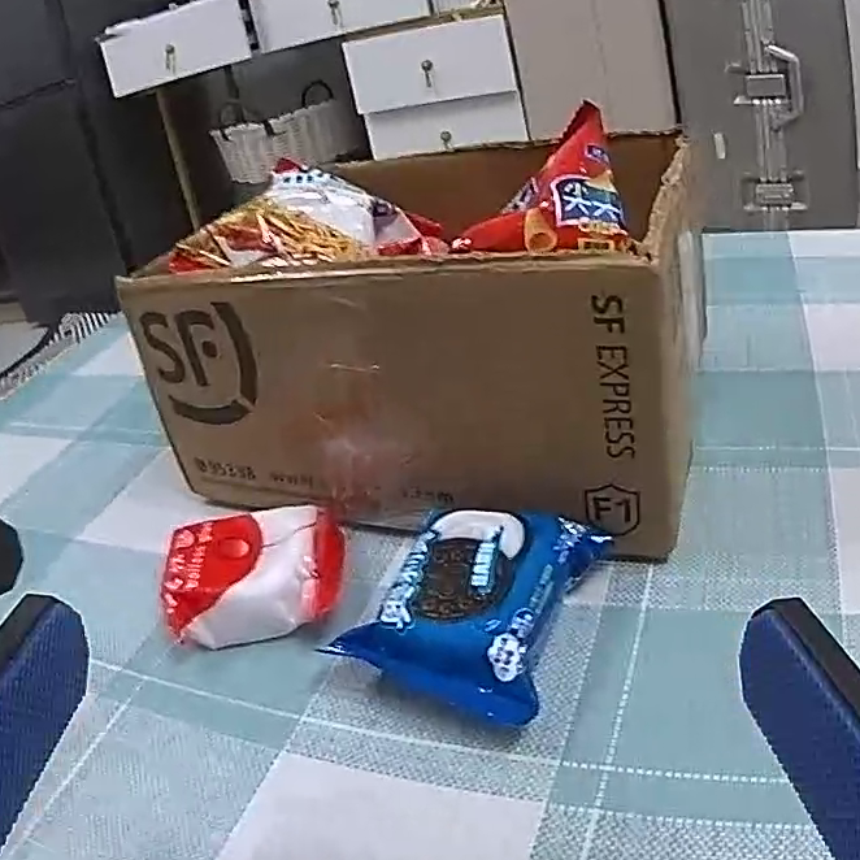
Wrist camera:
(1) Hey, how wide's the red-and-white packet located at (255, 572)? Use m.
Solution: My estimate is 0.07 meters.
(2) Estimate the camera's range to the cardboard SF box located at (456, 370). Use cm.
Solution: It's about 27 centimeters away.
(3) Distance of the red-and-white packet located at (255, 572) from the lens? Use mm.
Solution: Around 285 millimeters.
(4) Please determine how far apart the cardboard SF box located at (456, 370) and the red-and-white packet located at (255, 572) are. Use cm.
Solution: The distance is about 10 centimeters.
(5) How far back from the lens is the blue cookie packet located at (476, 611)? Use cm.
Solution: Around 24 centimeters.
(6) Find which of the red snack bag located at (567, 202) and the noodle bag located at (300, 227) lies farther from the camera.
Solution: Farther: the noodle bag
